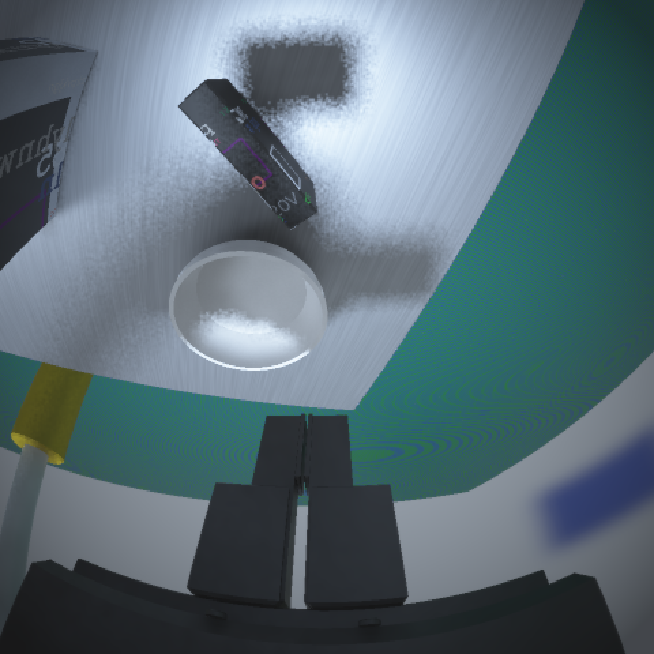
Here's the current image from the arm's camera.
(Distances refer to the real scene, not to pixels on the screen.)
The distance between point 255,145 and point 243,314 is 9.8 cm.
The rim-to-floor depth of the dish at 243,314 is 1.9 cm.
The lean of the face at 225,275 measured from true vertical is 90°.
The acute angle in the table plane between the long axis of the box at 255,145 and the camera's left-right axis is 56°.
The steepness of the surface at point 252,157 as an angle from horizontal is 0°.
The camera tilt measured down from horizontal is 45°.
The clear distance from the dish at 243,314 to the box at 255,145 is 1.6 cm.
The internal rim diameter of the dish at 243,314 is 7.0 cm.
